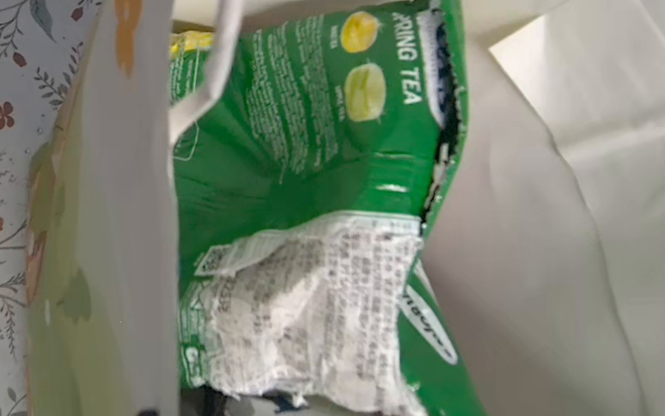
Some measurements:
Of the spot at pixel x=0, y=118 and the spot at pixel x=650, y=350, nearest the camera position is the spot at pixel x=650, y=350.
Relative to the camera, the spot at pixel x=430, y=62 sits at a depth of 0.162 m.
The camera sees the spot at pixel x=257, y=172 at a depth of 0.175 m.
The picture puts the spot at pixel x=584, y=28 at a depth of 0.178 m.
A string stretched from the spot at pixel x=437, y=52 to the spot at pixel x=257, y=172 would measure 0.058 m.
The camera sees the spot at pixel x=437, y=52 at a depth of 0.163 m.
